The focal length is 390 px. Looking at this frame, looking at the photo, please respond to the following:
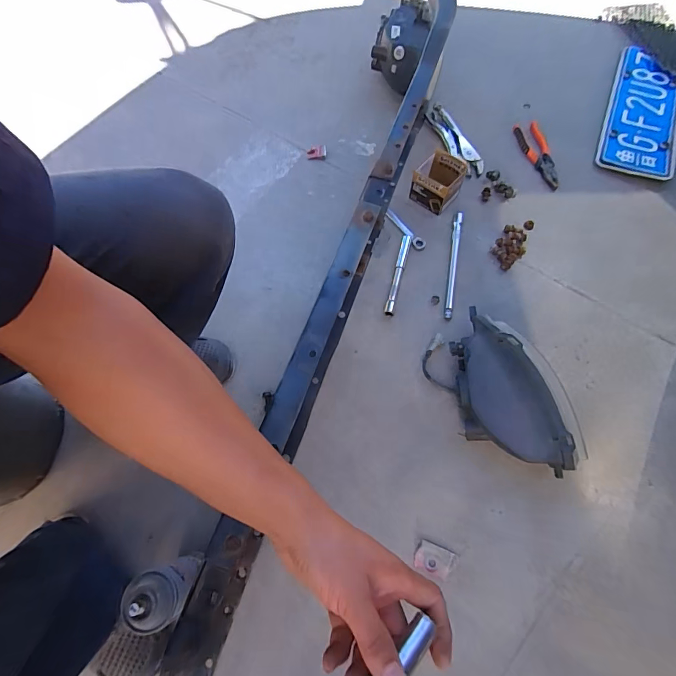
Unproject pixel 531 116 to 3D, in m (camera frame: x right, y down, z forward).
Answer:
(0.481, -0.550, 0.969)

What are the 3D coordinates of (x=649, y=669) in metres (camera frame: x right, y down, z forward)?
(0.427, 0.454, 0.535)

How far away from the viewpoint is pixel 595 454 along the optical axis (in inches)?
25.88

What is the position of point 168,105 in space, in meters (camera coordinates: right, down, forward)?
(-0.415, -0.568, 0.953)

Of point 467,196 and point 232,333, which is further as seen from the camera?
point 467,196

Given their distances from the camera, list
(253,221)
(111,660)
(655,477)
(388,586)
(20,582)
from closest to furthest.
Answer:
(388,586) < (20,582) < (111,660) < (655,477) < (253,221)

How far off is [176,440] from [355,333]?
1.625ft

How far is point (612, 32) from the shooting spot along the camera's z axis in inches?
40.15

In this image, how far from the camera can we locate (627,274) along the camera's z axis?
78.4 cm

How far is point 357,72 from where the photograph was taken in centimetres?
101.1

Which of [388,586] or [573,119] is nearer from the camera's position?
[388,586]

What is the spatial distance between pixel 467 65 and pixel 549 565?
114.4 centimetres

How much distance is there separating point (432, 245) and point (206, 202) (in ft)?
1.883

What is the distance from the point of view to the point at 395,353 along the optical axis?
2.372ft

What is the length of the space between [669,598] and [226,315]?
84.5 centimetres

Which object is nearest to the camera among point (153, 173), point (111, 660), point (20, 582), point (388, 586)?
point (388, 586)

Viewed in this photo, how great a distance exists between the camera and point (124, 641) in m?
0.542

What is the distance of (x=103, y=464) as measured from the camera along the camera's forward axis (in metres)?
0.677

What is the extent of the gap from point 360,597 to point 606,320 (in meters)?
0.722

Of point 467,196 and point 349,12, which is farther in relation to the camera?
point 349,12

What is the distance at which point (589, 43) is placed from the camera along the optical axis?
1.008 meters

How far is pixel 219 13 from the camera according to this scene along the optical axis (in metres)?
1.156

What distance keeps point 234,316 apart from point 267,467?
1.686 feet
